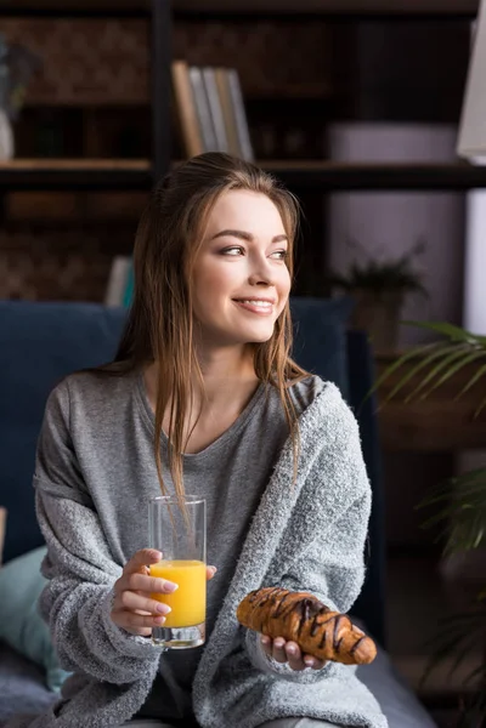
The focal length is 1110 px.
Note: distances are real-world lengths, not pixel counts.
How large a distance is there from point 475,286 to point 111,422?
353cm

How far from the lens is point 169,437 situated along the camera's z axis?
1.37 m

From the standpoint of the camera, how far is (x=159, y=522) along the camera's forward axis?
1116 mm

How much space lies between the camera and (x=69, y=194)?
5414 mm

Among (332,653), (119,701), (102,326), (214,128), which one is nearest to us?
(332,653)

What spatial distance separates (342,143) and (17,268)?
5.66 ft

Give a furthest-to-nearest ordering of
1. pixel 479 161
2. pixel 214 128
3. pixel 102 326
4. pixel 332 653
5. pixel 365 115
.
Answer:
pixel 365 115, pixel 479 161, pixel 214 128, pixel 102 326, pixel 332 653

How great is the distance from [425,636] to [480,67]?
2138 millimetres

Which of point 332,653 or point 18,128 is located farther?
point 18,128

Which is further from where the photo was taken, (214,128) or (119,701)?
(214,128)

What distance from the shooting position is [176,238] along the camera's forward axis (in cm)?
133

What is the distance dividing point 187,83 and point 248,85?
9.53ft

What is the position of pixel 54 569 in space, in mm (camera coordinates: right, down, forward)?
(-237, 259, 1392)

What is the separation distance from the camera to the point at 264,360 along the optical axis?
142 centimetres

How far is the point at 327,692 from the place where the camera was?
53.1 inches

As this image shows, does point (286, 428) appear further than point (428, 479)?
No

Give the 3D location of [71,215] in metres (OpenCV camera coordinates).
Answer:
(-0.85, -0.73, 5.45)

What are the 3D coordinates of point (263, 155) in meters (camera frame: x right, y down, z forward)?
(0.10, -1.06, 5.63)

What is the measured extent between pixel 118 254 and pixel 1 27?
1.26 metres

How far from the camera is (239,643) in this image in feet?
4.56

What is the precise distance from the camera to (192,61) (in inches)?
219

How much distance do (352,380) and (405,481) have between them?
2.97 m

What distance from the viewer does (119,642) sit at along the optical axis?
1.23 metres
